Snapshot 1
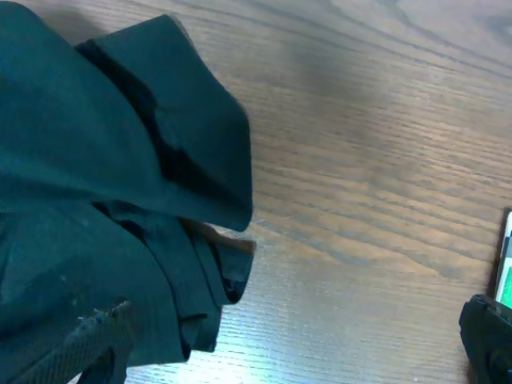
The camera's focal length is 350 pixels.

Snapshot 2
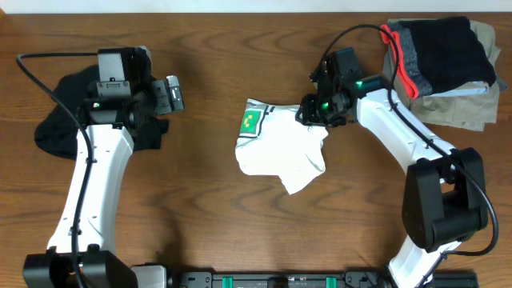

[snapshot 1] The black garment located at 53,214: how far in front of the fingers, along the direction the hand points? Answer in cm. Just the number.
12.3
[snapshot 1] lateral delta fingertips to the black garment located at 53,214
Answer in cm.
left: 16.0
